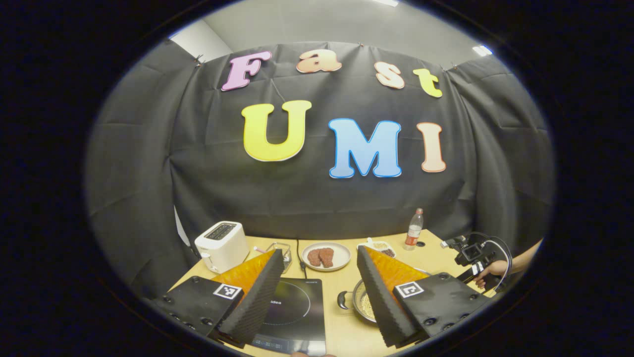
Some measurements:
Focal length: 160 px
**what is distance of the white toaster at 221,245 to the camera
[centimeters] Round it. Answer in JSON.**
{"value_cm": 43}

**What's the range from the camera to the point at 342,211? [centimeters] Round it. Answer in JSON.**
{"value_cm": 78}

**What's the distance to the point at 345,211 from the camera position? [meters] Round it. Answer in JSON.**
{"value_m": 0.78}

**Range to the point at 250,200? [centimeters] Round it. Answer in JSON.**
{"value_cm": 73}

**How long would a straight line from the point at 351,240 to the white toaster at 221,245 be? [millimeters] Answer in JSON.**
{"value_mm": 616}

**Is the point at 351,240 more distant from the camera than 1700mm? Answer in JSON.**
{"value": false}

